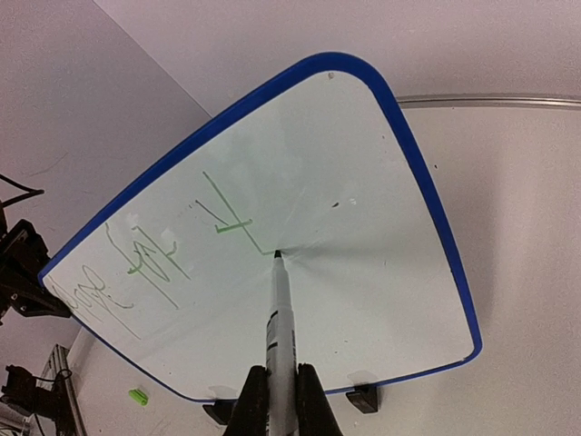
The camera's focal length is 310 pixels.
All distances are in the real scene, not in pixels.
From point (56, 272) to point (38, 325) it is 63.0 centimetres.
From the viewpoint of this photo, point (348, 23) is 37.0 centimetres away.
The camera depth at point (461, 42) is 30.1 centimetres.
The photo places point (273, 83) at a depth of 9.7 centimetres.
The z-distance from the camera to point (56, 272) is 19.9 centimetres.
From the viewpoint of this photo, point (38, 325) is 58.9 centimetres away.
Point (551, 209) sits 20.8 centimetres from the camera.
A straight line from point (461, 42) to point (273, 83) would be 34.7 centimetres long.
